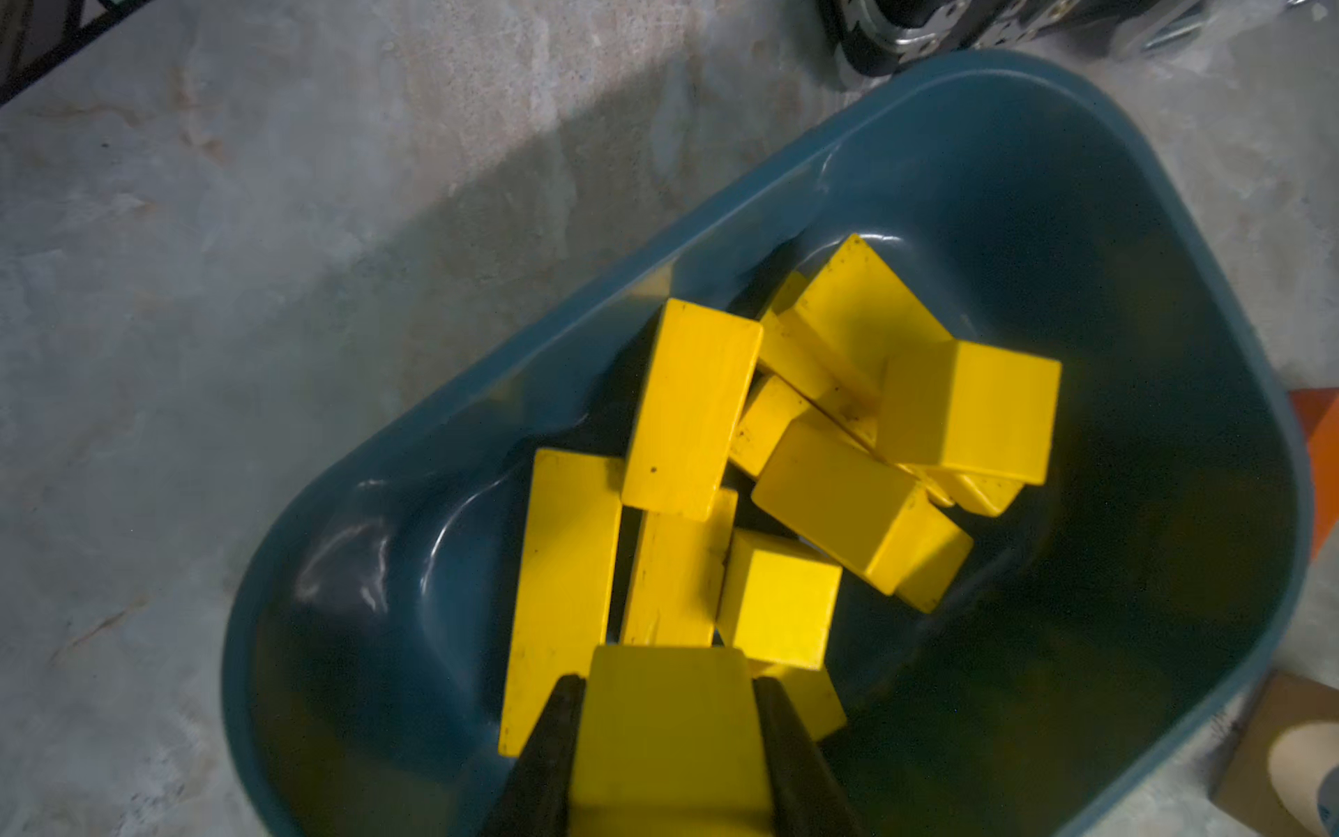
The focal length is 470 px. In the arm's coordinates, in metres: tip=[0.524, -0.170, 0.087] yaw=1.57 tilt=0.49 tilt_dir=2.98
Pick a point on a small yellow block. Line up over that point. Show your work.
Small yellow block: at (681, 547)
Going straight down, the gripper lands at: (649, 594)
Error right in the image ≈ 0.010 m
Error up in the image ≈ 0.014 m
Image right, in the arm's axes = (cos(yaw), sin(yaw)) = (cos(1.57), sin(1.57)) = (0.001, 1.000)
Image up, in the arm's axes = (-sin(yaw), cos(yaw)) = (-1.000, 0.001)
Move = error right · image right + error up · image up = 0.010 · (0.001, 1.000) + 0.014 · (-1.000, 0.001) = (-0.014, 0.010) m
Goal = tip + move = (0.524, -0.170) + (-0.014, 0.010) = (0.510, -0.160) m
Distance to move = √((-0.014)² + 0.010²) = 0.017 m
Lined up before moving (within 0.02 m)? 0.017 < 0.02, so yes
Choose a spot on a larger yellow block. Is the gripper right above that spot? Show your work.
Larger yellow block: at (969, 416)
Going straight down, the gripper lands at: (649, 594)
Error right in the image ≈ 0.081 m
Error up in the image ≈ 0.052 m
Image right, in the arm's axes = (cos(yaw), sin(yaw)) = (cos(1.57), sin(1.57)) = (0.001, 1.000)
Image up, in the arm's axes = (-sin(yaw), cos(yaw)) = (-1.000, 0.001)
Move = error right · image right + error up · image up = 0.081 · (0.001, 1.000) + 0.052 · (-1.000, 0.001) = (-0.052, 0.081) m
Goal = tip + move = (0.524, -0.170) + (-0.052, 0.081) = (0.472, -0.089) m
Distance to move = √((-0.052)² + 0.081²) = 0.096 m
Lined up (within 0.02 m)? 0.096 ≥ 0.02, so no
